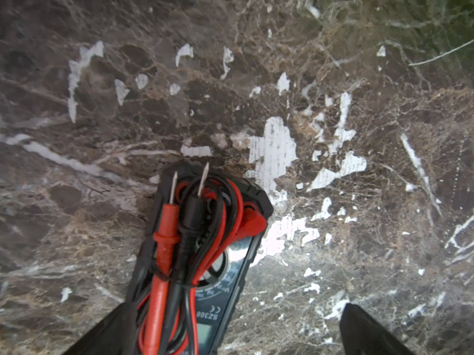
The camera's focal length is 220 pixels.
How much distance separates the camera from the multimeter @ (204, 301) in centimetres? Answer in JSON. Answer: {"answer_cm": 12.9}
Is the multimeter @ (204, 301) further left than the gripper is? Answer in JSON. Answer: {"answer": true}
